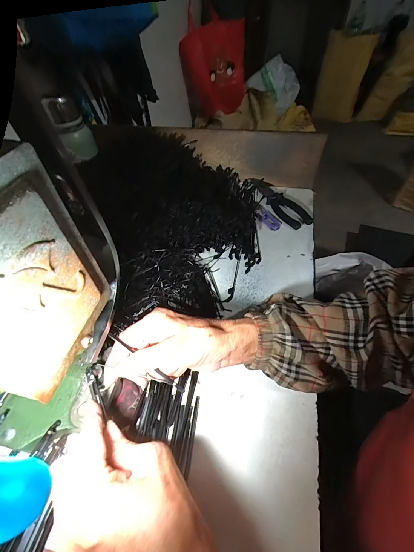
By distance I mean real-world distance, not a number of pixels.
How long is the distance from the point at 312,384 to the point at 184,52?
4.961 ft

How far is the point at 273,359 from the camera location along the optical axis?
26.0 cm

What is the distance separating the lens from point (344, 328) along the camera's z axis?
0.26 meters

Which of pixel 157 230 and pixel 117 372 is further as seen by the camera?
pixel 157 230

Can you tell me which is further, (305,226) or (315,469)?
(305,226)

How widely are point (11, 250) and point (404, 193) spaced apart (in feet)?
7.13

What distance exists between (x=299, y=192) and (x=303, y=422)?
1.471 ft

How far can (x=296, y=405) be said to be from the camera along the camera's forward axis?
0.913 feet

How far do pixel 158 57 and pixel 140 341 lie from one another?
1.31 meters

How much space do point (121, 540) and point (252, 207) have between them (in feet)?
1.63

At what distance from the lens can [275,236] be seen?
1.517ft

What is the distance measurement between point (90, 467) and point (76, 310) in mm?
108

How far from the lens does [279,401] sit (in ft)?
0.93

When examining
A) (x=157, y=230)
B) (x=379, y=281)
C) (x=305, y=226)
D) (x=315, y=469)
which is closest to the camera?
(x=315, y=469)

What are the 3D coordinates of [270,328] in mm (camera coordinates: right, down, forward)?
(64, 53, 255)

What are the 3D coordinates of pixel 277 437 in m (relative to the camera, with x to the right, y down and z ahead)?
(0.073, 0.165, 0.261)

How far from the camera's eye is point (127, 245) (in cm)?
39.5

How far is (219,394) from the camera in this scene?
29.1cm

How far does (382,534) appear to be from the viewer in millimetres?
245

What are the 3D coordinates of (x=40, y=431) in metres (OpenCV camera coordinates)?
(-0.168, 0.158, 0.258)

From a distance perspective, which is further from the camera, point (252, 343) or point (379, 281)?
point (379, 281)

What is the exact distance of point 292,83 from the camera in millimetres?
2079

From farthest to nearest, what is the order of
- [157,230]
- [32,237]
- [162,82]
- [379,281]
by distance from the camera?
[162,82], [157,230], [379,281], [32,237]
